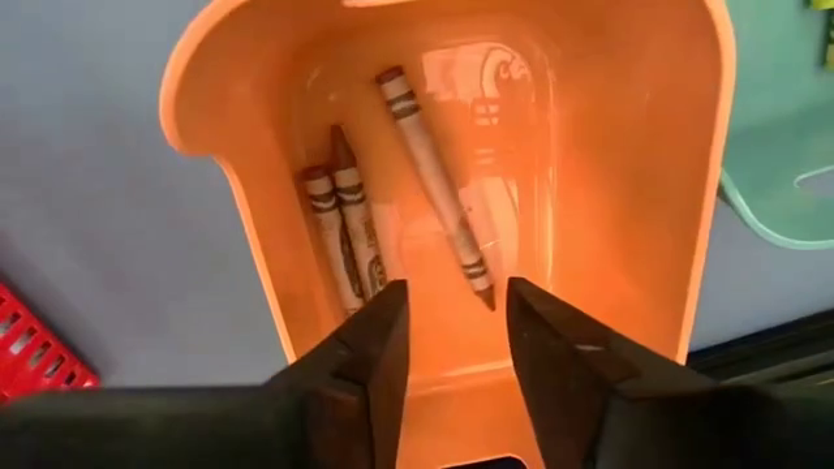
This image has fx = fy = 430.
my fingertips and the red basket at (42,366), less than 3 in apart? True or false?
false
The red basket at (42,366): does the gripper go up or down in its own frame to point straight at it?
down
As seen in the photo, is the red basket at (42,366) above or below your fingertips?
below
